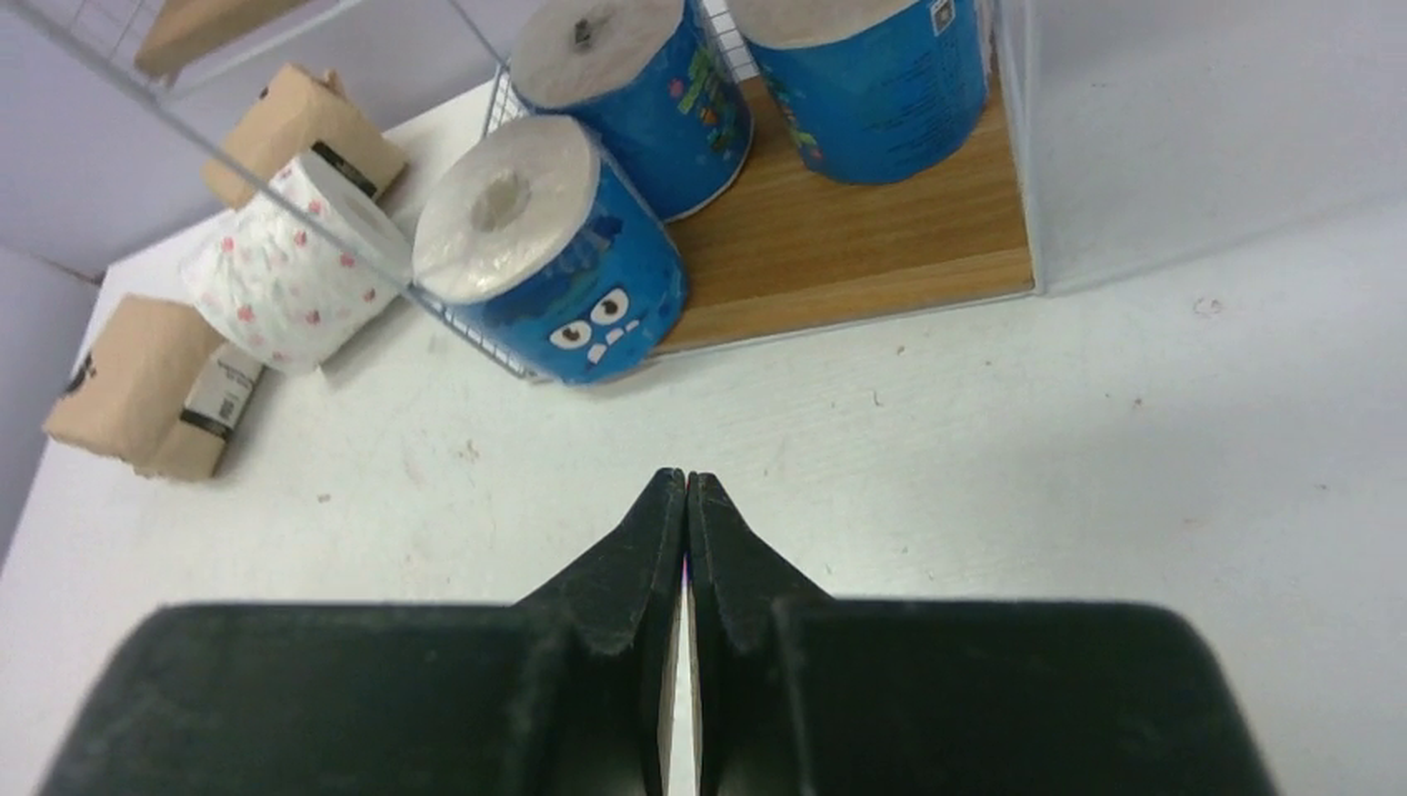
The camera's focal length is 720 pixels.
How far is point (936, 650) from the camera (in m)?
0.032
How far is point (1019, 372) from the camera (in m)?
0.330
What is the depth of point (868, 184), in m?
0.390
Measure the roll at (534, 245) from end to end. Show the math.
Actual size ≈ 14.3 cm
Opposite edges: (458, 161), (640, 363)
Apparent size = sqrt((640 - 458)^2 + (363 - 161)^2) = 272 px
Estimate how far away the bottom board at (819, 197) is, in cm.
39.3
